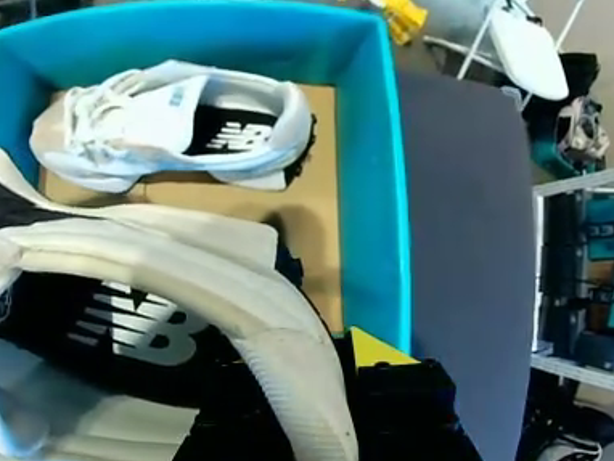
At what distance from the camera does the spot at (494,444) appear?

15.9 inches

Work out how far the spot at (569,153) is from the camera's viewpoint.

47.9 inches

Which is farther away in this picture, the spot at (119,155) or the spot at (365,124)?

The spot at (365,124)

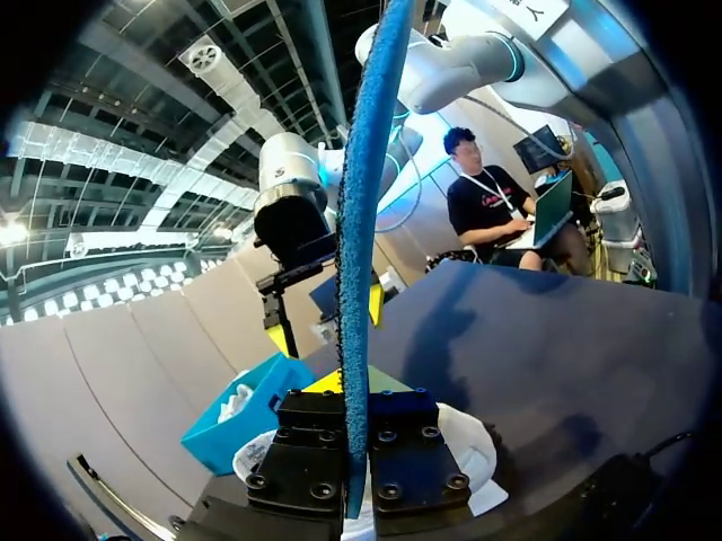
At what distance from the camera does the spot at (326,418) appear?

2.8 inches

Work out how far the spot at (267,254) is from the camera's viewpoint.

99.2 inches

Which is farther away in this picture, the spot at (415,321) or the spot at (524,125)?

The spot at (524,125)

